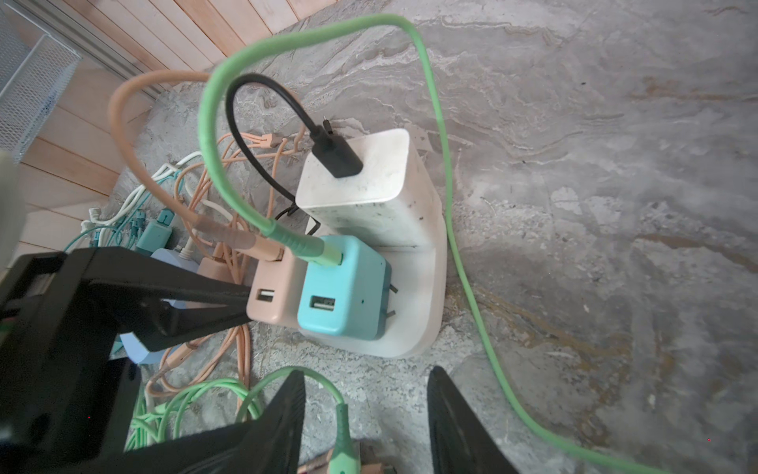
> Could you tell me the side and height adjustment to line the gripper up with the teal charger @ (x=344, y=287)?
To aim the arm at the teal charger @ (x=344, y=287), jog it 0.2 in to the left and 0.8 in up.
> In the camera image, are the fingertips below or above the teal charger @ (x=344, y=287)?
In the camera image, the fingertips are below the teal charger @ (x=344, y=287).
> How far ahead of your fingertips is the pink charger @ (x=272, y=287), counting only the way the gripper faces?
Depth-wise, along the approach, the pink charger @ (x=272, y=287) lies in front of the fingers by 1.5 in.
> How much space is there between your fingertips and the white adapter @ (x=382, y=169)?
The white adapter @ (x=382, y=169) sits 2.9 in from the gripper's fingertips.
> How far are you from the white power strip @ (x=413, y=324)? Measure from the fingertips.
Measured from the fingertips, the white power strip @ (x=413, y=324) is 1.8 in away.
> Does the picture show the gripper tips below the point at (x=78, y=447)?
Nope.
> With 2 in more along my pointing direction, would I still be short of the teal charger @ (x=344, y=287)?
nope
